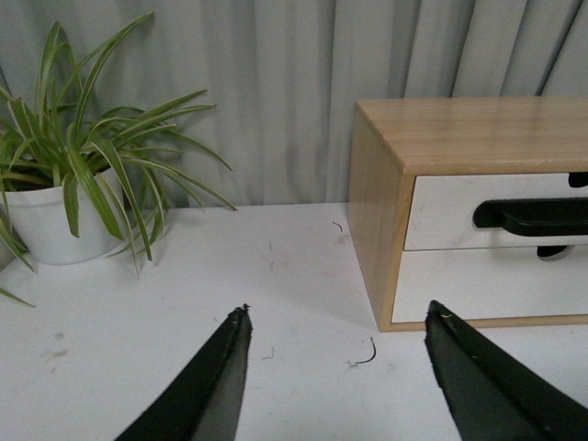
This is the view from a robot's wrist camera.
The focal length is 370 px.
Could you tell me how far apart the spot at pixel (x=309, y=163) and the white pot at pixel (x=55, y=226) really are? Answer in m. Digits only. 0.407
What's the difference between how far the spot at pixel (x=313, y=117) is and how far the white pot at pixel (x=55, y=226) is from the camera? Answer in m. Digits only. 0.116
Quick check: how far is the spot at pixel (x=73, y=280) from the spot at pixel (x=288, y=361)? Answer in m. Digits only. 0.337
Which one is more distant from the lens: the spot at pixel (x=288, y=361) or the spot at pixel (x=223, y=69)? spot at pixel (x=223, y=69)
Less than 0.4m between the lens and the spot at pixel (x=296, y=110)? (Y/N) N
